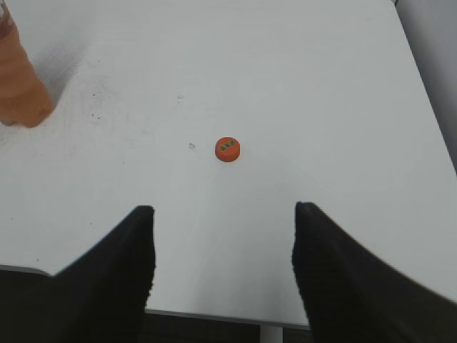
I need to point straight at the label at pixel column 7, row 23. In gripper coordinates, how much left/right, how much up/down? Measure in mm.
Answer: Shift 203 mm to the left and 52 mm up.
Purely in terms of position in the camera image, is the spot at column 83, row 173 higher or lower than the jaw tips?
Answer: In the camera image, the spot at column 83, row 173 appears higher than the jaw tips.
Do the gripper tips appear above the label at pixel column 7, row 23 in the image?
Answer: No.
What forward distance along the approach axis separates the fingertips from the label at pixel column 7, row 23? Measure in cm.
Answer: 26.4 cm or so.
